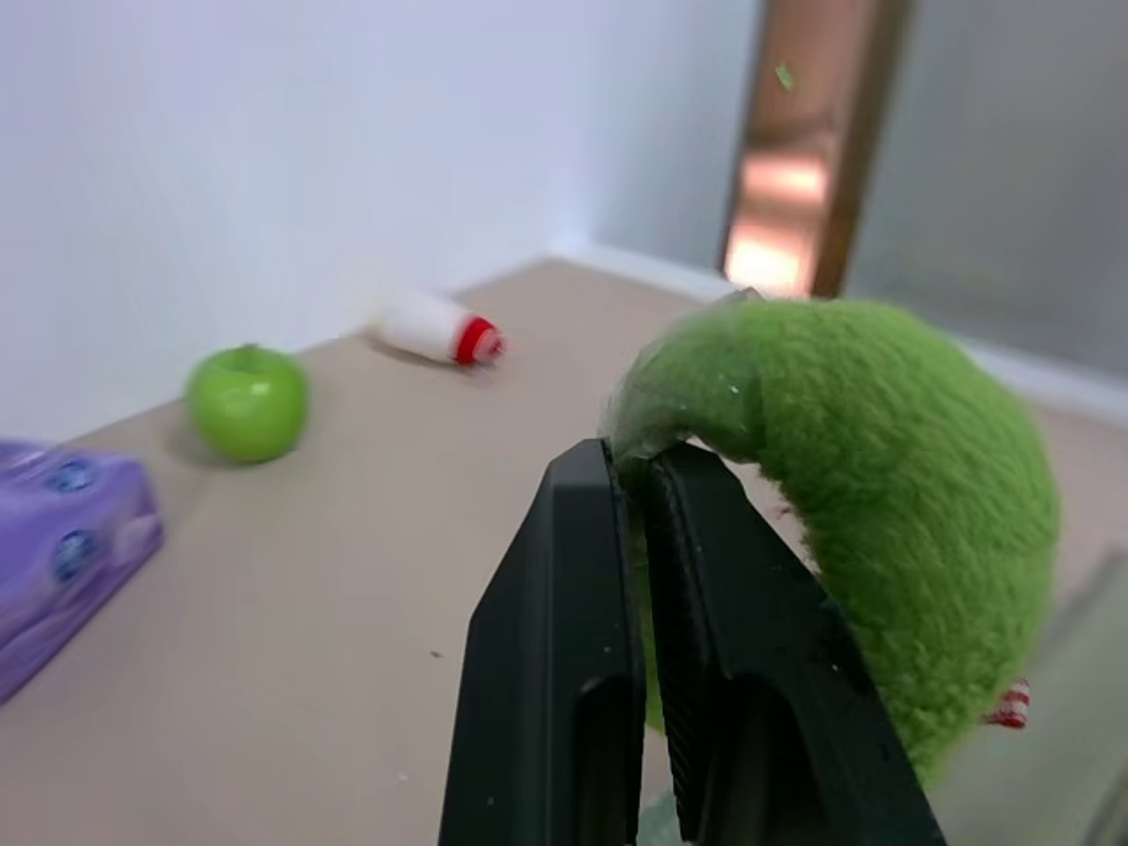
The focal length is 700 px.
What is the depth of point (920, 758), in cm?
7.2
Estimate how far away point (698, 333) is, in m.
0.088
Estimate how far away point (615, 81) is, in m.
0.859
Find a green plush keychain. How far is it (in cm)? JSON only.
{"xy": [862, 494], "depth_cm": 7.6}
